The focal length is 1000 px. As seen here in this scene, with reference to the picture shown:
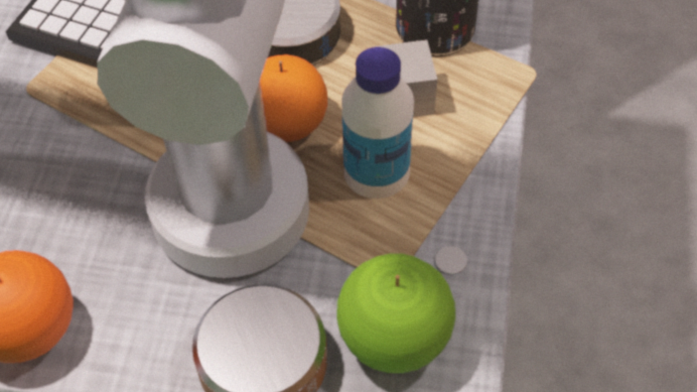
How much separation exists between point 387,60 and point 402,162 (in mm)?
87

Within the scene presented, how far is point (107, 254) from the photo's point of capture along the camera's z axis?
71.2 centimetres

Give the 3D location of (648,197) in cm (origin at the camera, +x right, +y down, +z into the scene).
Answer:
(46.5, 0.3, 154.2)

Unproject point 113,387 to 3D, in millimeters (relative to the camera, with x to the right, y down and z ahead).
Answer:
(-153, 125, 653)

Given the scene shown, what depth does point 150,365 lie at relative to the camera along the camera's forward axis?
2.171 feet

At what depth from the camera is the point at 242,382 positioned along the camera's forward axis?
0.616m

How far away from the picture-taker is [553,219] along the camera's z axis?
1521 millimetres

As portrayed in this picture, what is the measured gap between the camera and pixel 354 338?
61.8 centimetres

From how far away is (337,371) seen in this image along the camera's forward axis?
0.657 meters

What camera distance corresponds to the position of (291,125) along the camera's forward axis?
2.385 feet

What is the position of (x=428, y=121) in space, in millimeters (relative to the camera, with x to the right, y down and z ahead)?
(62, -58, 775)

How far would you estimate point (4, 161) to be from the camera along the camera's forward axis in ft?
2.499

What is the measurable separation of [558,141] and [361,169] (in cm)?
96.1

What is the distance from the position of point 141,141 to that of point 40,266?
16.0 centimetres

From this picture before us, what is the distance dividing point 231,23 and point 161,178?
0.641 feet

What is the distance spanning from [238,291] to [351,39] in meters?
0.269

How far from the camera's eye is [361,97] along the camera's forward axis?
660 millimetres

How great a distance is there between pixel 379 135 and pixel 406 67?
0.327ft
